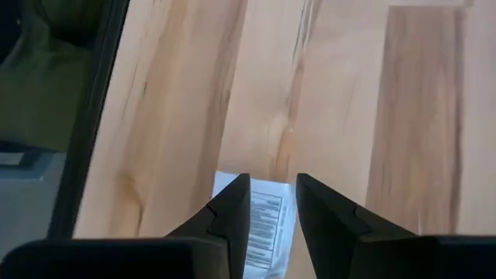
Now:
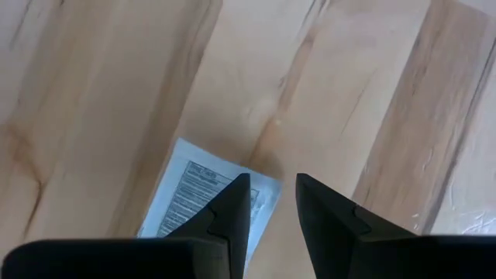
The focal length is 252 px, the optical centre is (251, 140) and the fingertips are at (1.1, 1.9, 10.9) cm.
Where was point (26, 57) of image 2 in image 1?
[128, 128]
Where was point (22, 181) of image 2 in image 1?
[130, 206]
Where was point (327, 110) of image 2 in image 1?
[327, 112]
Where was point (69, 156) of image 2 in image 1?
[156, 185]
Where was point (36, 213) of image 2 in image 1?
[139, 231]
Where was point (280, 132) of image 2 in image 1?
[294, 138]
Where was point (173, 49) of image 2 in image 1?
[210, 97]
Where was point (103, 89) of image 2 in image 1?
[171, 137]
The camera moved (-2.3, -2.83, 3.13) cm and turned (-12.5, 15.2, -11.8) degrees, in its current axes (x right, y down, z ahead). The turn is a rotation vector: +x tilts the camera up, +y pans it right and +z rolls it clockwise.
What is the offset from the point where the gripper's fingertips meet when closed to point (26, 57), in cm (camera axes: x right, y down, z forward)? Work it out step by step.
Same point in image 1: (128, 128)
Lens distortion: small
With the camera's turn undone = (128, 128) rotated by (12.5, -15.2, 11.8) degrees = (34, 23)
Shift in y = 23 − 57 = -34 px
Pixels from centre = 23 − 140 = -117 px
Depth = (focal length × move down − pixels from centre × move ahead) / shift = (252 × (-2.83) − (-117) × 3.13) / (-34) = (-713.16 − (-366.21)) / (-34) = -346.95 / (-34) = 10.2 cm
Right of the camera = (x − centre x) × depth / focal length = (26 − 251) × 10.2 / 252 = -9.1 cm
Down from the camera = (y − centre y) × depth / focal length = (57 − 140) × 10.2 / 252 = -3.4 cm
Offset = (right, down, depth) − fingertips = (-9.1, -3.4, 10.2) − (1.1, 1.9, 10.9) = (-10.2, -5.3, -0.7) cm
Between the fingers? no
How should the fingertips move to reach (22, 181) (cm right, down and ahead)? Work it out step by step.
Same point in image 1: (130, 206)
Lens distortion: small
With the camera's turn undone = (130, 206) rotated by (12.5, -15.2, 11.8) degrees = (30, 119)
Shift in y = 119 − 181 = -62 px
Pixels from centre = 119 − 140 = -21 px
Depth = (focal length × move down − pixels from centre × move ahead) / shift = (252 × (-2.83) − (-21) × 3.13) / (-62) = (-713.16 − (-65.73)) / (-62) = -647.43 / (-62) = 10.4 cm
Right of the camera = (x − centre x) × depth / focal length = (22 − 251) × 10.4 / 252 = -9.5 cm
Down from the camera = (y − centre y) × depth / focal length = (181 − 140) × 10.4 / 252 = 1.7 cm
Offset = (right, down, depth) − fingertips = (-9.5, 1.7, 10.4) − (1.1, 1.9, 10.9) = (-10.6, -0.2, -0.5) cm
Between the fingers? no
